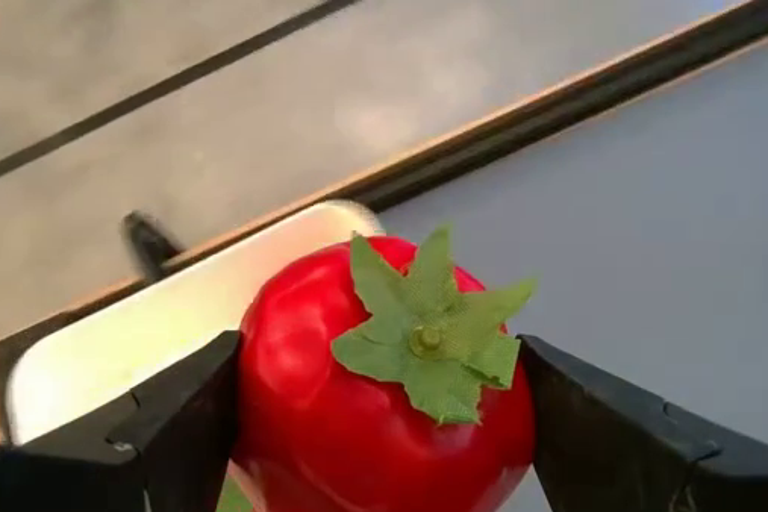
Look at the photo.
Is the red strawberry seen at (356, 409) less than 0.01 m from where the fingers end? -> No
